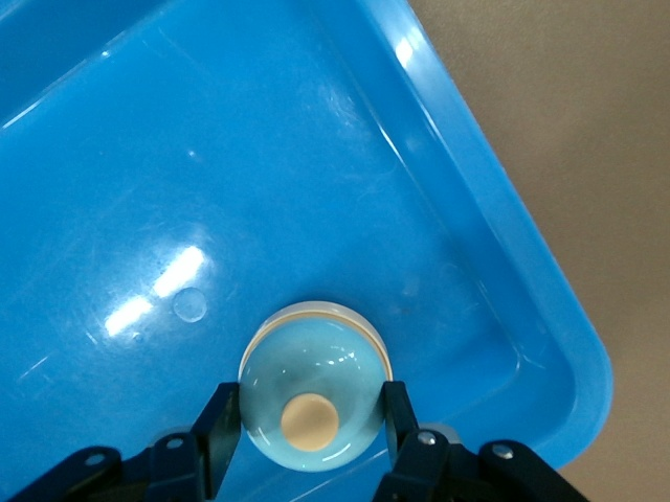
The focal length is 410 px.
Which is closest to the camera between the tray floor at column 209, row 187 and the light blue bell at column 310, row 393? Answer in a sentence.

Comparing the tray floor at column 209, row 187 with the light blue bell at column 310, row 393, the nearer to the camera is the light blue bell.

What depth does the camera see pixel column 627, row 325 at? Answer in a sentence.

The z-distance from the camera to pixel column 627, row 325 is 7.2 in.

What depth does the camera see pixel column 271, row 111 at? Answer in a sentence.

The distance from the camera to pixel column 271, row 111 comes out to 6.7 in.

